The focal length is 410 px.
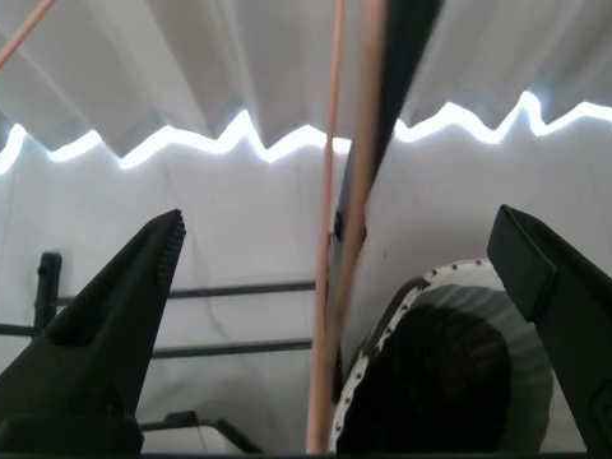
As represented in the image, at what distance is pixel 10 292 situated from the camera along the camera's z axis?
41.49 inches

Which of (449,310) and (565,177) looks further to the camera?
(565,177)

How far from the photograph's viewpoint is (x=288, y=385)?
0.992 metres

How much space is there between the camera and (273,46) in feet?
2.735

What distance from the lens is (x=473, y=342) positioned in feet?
2.979

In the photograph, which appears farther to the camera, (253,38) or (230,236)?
(230,236)

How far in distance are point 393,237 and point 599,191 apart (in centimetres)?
58.9

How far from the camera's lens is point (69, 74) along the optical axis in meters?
0.865

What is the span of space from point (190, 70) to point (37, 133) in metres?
0.490

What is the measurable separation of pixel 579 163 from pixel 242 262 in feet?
3.168

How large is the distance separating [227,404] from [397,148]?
0.796 m

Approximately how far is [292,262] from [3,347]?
0.757m

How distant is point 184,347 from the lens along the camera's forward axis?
1015mm

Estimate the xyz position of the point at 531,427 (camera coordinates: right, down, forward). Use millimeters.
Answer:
(389, 343, 699)

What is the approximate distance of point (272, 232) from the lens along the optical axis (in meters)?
1.090

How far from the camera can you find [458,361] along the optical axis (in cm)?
93.1

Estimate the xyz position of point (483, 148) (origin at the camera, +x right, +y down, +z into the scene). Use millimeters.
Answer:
(496, -226, 1136)

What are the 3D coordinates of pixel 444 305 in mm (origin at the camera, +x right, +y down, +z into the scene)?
(293, 160, 865)

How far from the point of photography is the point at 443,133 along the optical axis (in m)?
1.137

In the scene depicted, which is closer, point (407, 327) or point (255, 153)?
point (407, 327)

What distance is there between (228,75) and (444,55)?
48.6cm
